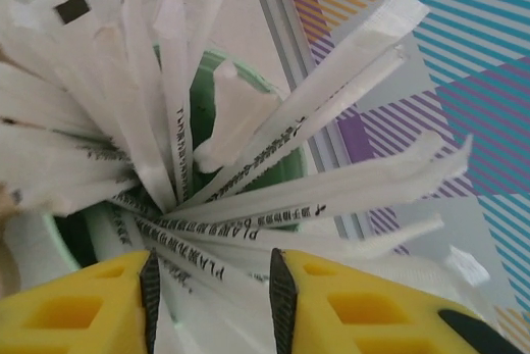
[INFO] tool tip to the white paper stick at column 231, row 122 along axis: 6.8 centimetres
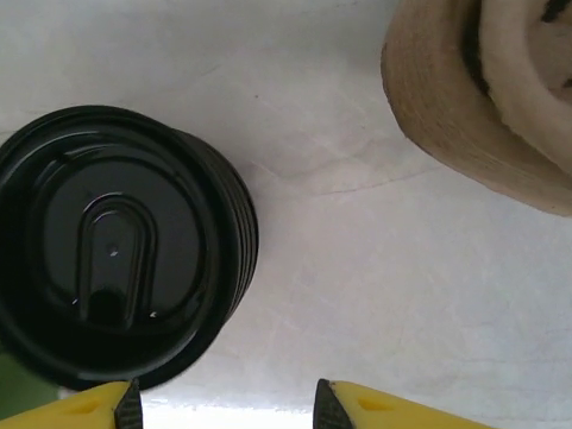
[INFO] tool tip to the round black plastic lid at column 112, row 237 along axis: 7.7 centimetres
